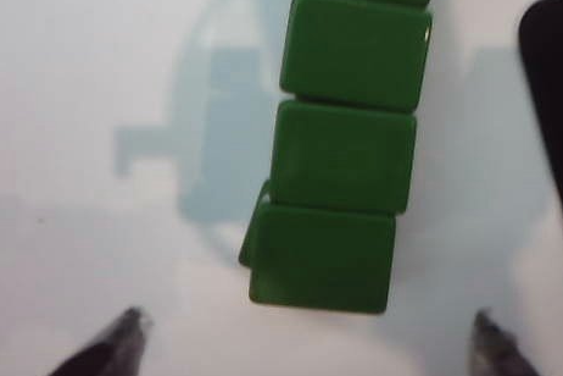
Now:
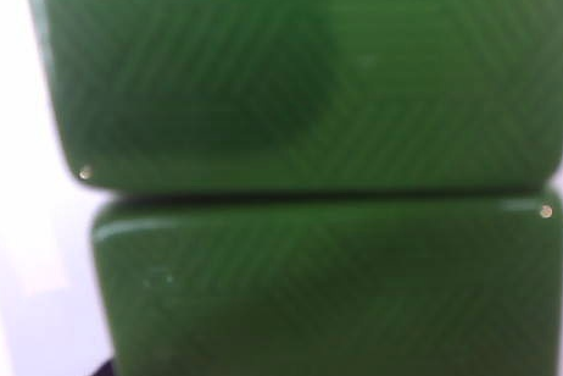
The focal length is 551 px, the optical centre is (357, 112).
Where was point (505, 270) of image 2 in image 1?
[395, 135]
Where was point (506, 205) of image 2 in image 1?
[398, 114]
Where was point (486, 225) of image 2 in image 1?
[392, 119]
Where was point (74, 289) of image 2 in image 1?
[201, 177]
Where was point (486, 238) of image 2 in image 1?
[391, 124]
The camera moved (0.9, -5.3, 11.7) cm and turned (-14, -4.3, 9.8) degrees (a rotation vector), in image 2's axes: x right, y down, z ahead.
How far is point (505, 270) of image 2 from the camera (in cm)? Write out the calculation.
Same point in image 1: (395, 135)
Lens distortion: small
With the camera's turn undone = (395, 135) rotated by (14, 4.3, -9.8) degrees = (430, -12)
Shift in y = -12 - 270 = -282 px
Pixels from centre = -12 - 112 = -124 px
Depth = (focal length * move down - pixels from centre * move ahead) / shift = (551 * (-5.3) - (-124) * 11.7) / (-282) = (-2920.3 - (-1450.8)) / (-282) = -1469.5 / (-282) = 5.2 cm
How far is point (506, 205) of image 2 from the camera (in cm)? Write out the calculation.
Same point in image 1: (398, 114)
Lens distortion: small
With the camera's turn undone = (398, 114) rotated by (14, 4.3, -9.8) degrees = (430, -34)
Shift in y = -34 - 205 = -239 px
Pixels from centre = -34 - 112 = -146 px
Depth = (focal length * move down - pixels from centre * move ahead) / shift = (551 * (-5.3) - (-146) * 11.7) / (-239) = (-2920.3 - (-1708.2)) / (-239) = -1212.1 / (-239) = 5.1 cm
